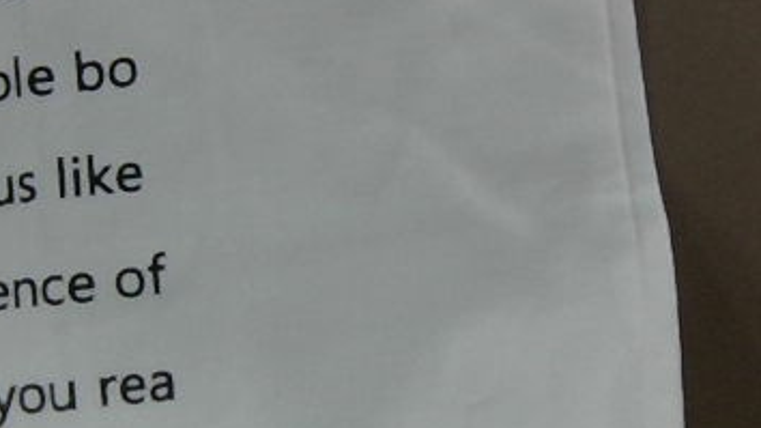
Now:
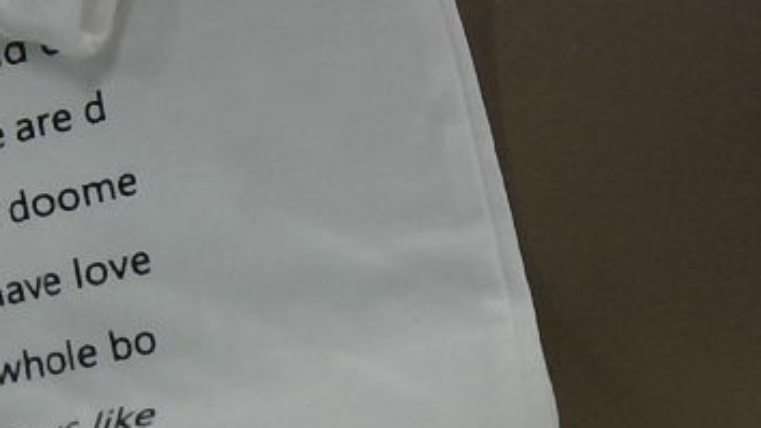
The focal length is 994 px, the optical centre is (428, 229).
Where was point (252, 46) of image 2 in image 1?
out of view
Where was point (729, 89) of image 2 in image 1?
out of view
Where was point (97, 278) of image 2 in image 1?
out of view
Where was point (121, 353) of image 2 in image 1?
[88, 77]
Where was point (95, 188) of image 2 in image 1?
out of view
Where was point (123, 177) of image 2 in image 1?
out of view
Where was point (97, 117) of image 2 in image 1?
out of view
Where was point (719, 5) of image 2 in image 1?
out of view
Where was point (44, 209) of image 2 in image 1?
out of view
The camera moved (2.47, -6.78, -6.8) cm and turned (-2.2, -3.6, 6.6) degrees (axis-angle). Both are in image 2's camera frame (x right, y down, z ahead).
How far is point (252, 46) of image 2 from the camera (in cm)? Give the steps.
Match in image 1: out of view, so can't triangulate
Depth by eye ≈ 27.6 cm
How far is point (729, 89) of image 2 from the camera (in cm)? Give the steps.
Match in image 1: out of view, so can't triangulate
Depth by eye ≈ 26.1 cm
